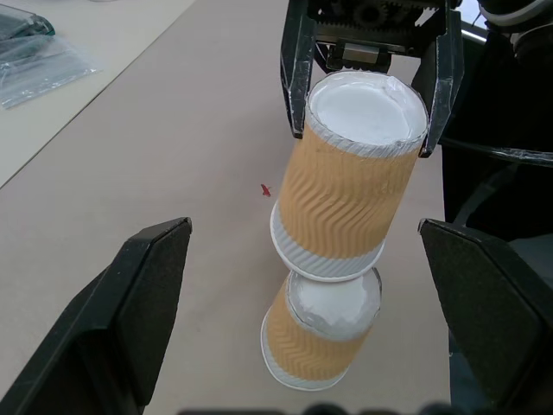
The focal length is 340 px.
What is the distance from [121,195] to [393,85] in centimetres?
24.4

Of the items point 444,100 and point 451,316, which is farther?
point 444,100

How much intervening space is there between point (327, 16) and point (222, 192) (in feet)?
0.573

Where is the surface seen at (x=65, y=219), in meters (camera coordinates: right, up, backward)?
(-0.171, -0.009, -0.274)

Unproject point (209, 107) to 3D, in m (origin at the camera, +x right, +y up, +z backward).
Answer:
(-0.074, 0.112, -0.378)

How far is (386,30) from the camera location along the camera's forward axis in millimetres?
166

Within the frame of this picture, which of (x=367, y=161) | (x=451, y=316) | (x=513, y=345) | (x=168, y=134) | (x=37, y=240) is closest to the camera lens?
(x=513, y=345)

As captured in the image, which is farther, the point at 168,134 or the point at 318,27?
the point at 168,134

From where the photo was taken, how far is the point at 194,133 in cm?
34.9

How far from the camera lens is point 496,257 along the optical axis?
0.072 m

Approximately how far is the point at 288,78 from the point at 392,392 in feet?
0.661

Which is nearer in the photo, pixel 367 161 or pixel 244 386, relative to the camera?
pixel 367 161

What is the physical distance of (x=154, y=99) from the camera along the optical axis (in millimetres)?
377

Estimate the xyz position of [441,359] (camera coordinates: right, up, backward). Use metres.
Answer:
(0.114, -0.105, -0.235)

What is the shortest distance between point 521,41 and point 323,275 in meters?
0.285

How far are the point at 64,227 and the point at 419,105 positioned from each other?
10.59 inches

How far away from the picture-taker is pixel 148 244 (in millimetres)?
76

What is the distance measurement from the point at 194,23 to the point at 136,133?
9.67 inches

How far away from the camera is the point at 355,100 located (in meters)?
0.128

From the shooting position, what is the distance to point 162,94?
1.263 feet

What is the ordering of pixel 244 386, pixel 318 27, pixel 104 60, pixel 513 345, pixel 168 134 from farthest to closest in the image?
pixel 104 60, pixel 168 134, pixel 244 386, pixel 318 27, pixel 513 345

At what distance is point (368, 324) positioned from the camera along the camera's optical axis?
0.529ft

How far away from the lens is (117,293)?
0.063m
